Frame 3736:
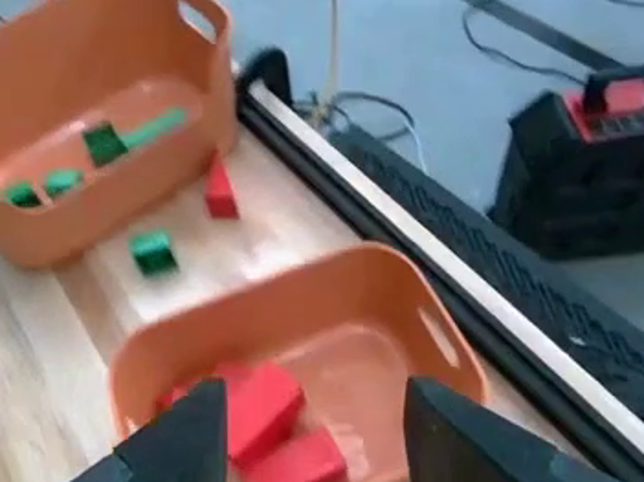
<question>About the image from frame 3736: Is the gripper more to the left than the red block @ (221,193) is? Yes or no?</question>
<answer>no</answer>
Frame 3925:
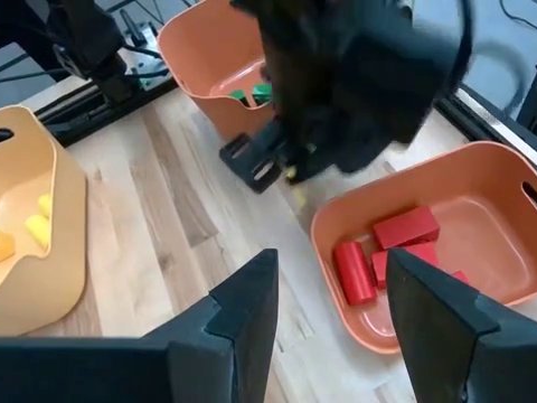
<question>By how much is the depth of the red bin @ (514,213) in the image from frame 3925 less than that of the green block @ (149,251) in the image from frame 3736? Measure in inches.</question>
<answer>5.2 inches</answer>
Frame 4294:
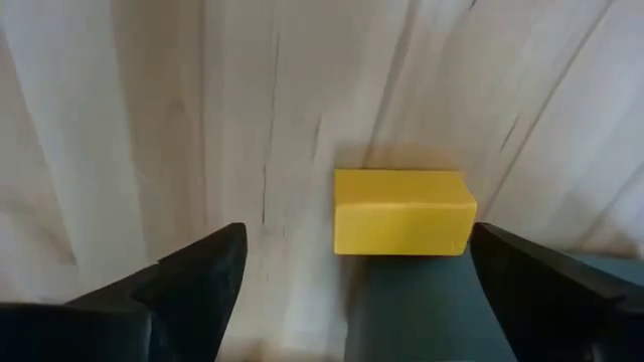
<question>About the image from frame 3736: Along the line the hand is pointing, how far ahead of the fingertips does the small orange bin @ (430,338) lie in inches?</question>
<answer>9.9 inches</answer>
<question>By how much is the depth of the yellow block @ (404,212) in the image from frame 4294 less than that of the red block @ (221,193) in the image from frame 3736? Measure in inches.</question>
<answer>14.2 inches</answer>
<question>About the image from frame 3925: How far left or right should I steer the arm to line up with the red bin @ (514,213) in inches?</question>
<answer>right: 8.1 inches</answer>
